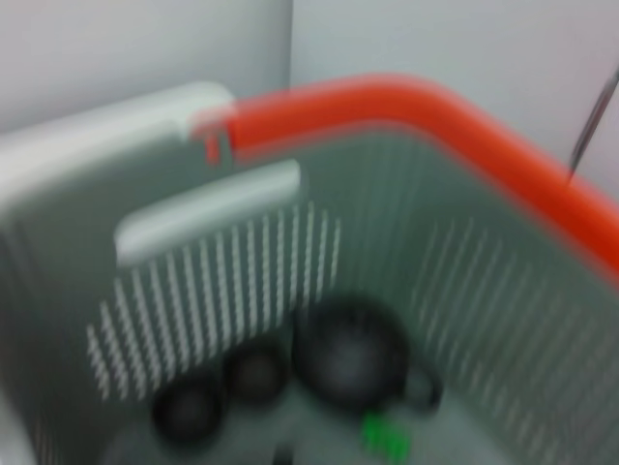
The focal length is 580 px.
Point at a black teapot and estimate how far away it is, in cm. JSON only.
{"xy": [355, 358], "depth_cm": 37.8}
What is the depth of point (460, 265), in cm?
35.4
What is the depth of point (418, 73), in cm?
46.1
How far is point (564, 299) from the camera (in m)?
0.301
